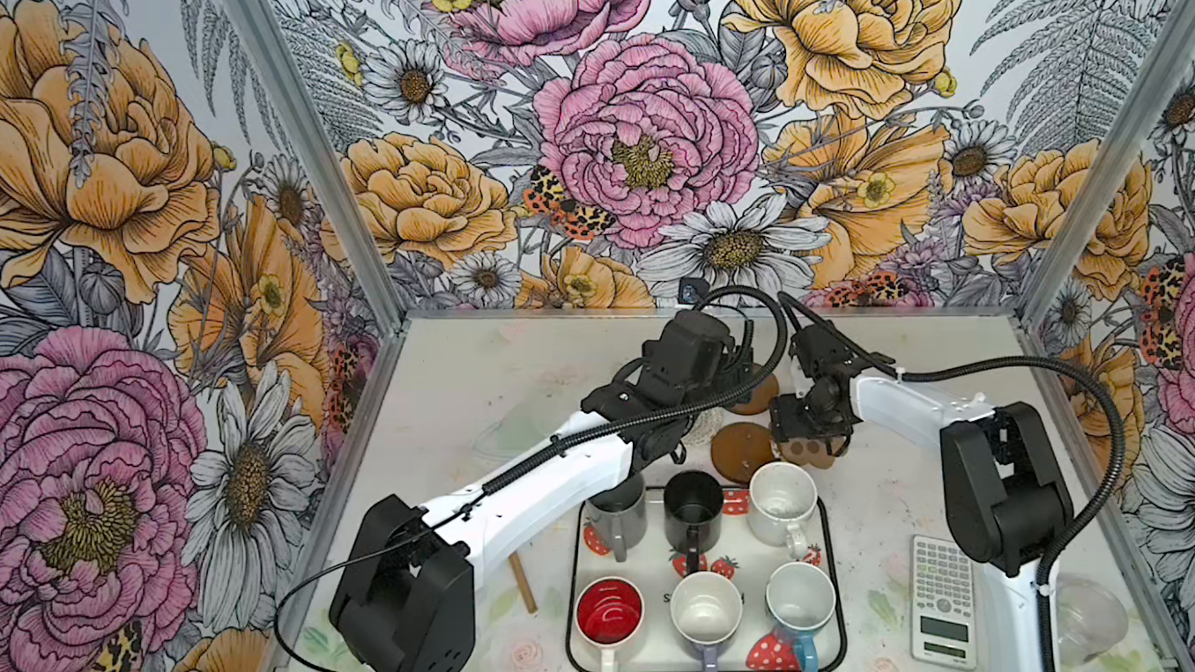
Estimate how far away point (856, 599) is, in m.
0.897
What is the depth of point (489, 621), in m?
0.876
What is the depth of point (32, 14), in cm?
58.6
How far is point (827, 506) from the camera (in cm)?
98.1
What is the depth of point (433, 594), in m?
0.444
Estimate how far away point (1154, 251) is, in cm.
97.2
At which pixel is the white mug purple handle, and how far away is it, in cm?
(705, 608), 87.8 cm
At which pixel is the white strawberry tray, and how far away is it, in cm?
(740, 601), 80.3 cm
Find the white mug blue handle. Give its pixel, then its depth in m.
(797, 594), 0.866 m
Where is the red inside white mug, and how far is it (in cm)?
(609, 611), 86.0 cm
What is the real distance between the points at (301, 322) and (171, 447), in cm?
29.3
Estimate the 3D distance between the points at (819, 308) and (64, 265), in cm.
107.9
